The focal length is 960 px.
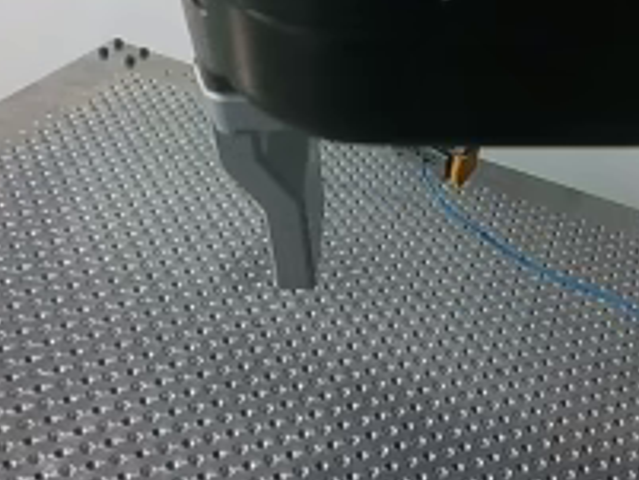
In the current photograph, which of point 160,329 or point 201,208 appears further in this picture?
point 201,208

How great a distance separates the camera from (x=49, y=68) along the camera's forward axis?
170.9 centimetres

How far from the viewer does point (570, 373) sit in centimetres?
72.3

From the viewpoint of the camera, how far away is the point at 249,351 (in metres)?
0.69

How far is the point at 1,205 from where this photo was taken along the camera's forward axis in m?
0.79

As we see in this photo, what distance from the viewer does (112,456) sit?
0.59 meters

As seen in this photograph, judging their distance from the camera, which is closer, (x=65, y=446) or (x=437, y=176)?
(x=65, y=446)

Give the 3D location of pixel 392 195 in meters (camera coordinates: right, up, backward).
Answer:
(0.069, 0.042, -0.908)

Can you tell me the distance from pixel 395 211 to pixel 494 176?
14.8cm

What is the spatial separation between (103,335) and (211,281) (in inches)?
3.98

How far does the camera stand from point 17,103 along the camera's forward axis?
3.039 feet

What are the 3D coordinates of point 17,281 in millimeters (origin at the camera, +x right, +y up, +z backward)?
(-211, -29, -709)

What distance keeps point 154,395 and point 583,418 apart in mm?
299

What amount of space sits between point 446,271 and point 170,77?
396 millimetres

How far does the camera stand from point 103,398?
62.6cm

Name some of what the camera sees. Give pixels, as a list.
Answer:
- blue cable [561,281]

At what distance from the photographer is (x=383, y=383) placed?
68.2 cm

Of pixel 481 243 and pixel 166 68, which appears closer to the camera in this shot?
pixel 481 243
